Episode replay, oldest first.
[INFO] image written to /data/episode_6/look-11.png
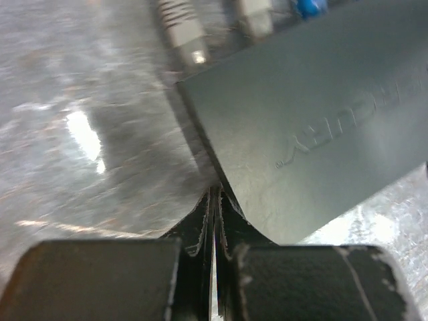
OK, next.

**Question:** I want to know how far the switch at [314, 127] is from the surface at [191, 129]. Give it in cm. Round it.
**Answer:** about 6 centimeters

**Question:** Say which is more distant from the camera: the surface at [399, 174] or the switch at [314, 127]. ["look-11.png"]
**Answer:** the surface at [399, 174]

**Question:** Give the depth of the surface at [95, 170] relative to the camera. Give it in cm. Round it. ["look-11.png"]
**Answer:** about 13 centimeters

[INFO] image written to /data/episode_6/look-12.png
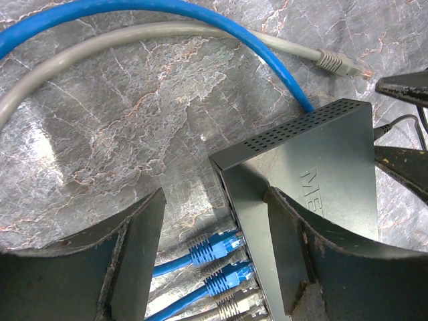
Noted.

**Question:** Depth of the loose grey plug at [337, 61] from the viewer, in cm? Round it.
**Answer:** about 16 centimeters

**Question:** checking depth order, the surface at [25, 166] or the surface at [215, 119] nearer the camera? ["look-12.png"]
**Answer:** the surface at [25, 166]

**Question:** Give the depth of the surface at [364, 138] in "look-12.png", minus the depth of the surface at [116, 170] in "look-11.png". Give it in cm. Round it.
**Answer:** 3 centimeters

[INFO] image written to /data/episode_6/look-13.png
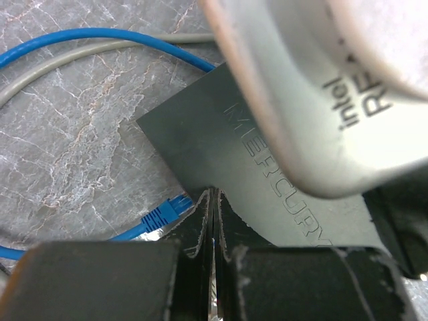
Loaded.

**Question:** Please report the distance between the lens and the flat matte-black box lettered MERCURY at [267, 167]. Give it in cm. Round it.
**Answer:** about 16 centimeters

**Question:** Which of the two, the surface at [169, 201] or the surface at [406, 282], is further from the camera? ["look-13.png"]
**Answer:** the surface at [406, 282]

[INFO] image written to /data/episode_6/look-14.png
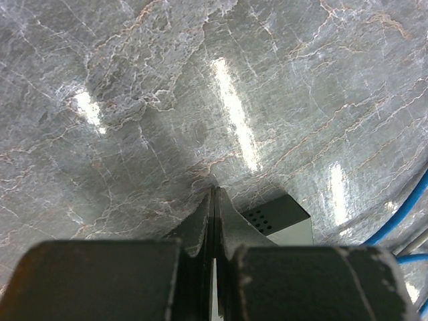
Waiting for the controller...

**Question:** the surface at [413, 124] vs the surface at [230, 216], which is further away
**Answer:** the surface at [413, 124]

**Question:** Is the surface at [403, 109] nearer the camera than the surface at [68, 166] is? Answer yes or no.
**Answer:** no

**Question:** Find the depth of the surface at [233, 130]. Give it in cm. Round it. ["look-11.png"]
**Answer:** about 12 centimeters

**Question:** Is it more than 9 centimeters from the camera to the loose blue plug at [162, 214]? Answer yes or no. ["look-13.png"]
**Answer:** yes

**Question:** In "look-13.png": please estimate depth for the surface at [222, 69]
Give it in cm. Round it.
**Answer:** about 16 centimeters

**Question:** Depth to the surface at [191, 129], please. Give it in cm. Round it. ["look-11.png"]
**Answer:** about 14 centimeters

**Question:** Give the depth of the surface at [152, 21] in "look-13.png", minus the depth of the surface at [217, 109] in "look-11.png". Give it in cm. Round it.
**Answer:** 6 centimeters

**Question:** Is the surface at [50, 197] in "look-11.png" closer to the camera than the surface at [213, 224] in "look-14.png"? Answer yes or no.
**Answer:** no

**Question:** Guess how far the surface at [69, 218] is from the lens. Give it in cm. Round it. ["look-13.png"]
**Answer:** about 17 centimeters

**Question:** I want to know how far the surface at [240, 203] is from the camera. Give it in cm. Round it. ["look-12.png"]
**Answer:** about 15 centimeters

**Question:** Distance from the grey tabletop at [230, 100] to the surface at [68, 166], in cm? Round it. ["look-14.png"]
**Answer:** about 8 centimeters

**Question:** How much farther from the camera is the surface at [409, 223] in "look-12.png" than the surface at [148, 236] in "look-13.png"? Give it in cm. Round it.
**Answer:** 11 centimeters

